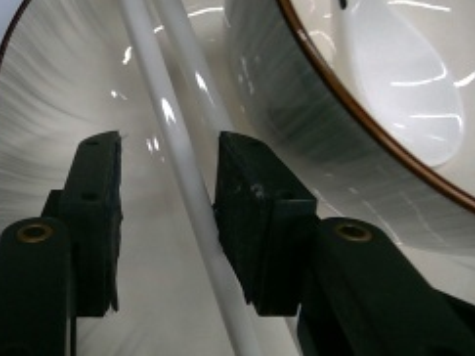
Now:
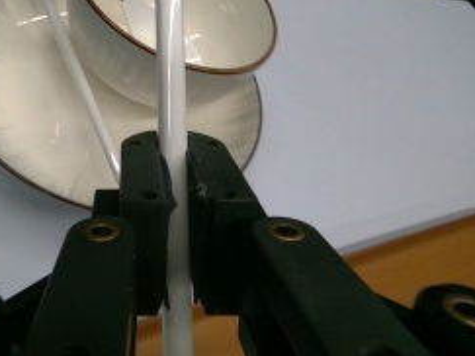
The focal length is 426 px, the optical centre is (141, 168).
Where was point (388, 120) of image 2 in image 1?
out of view
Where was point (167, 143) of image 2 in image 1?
moved
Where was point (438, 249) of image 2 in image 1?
out of view
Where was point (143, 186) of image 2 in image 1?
on the gripper
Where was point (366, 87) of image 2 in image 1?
out of view
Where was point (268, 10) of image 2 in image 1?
out of view
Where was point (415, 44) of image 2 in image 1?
out of view
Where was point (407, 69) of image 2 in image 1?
out of view
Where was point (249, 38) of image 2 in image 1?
out of view
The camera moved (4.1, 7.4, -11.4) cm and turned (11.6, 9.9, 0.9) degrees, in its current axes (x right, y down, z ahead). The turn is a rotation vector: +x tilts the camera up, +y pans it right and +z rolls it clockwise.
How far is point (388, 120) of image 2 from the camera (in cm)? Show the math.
Same point in image 1: out of view, so can't triangulate
Estimated depth ≈ 34.1 cm
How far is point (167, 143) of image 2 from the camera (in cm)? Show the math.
Same point in image 1: it moved, so can't triangulate
Estimated depth ≈ 10.1 cm
